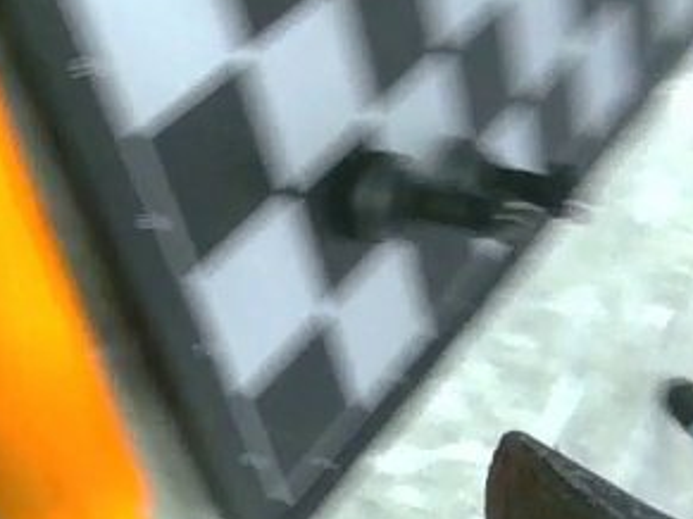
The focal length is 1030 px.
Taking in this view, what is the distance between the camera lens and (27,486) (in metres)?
0.190

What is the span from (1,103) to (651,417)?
415 mm

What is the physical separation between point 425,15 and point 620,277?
0.753 ft

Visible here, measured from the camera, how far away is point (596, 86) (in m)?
0.369

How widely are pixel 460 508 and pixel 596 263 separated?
0.412 feet

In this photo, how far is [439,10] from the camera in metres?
0.283

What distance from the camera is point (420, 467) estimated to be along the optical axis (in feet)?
1.172

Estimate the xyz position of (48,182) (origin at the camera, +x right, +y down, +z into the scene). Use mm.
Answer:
(-62, -16, 209)

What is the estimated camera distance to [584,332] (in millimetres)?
450

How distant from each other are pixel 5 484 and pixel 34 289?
42 millimetres

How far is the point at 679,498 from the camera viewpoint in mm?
592

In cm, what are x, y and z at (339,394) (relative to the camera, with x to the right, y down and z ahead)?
(-0.3, 3.6, 27.4)

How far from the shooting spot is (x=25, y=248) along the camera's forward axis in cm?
17.4

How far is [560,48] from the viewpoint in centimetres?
34.2

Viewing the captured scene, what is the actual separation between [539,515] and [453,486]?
25.9 centimetres

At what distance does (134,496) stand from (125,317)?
1.70 inches

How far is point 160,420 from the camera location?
0.819 ft

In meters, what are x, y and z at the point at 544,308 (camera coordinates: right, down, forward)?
(0.076, 0.020, 0.415)
